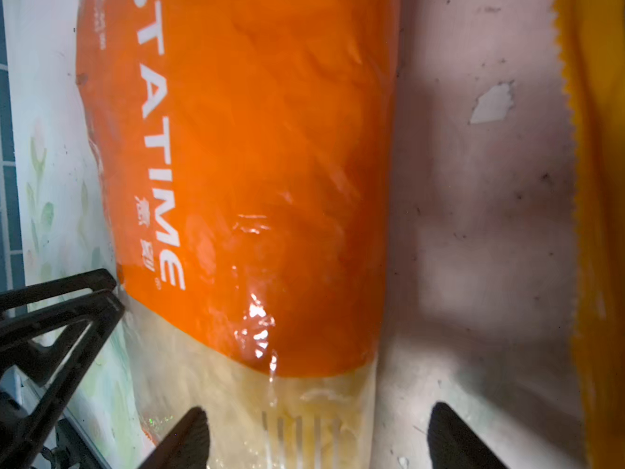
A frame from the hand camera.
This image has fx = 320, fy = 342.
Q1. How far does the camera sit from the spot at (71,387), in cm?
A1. 14.8 centimetres.

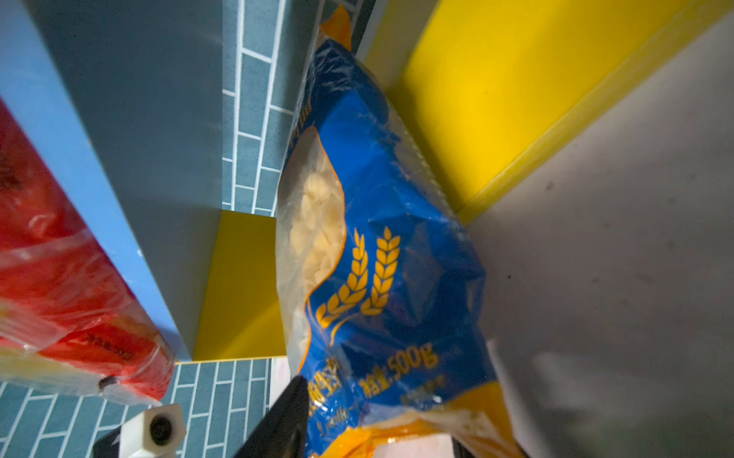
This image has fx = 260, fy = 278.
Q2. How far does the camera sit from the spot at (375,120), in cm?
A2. 11.8 centimetres.

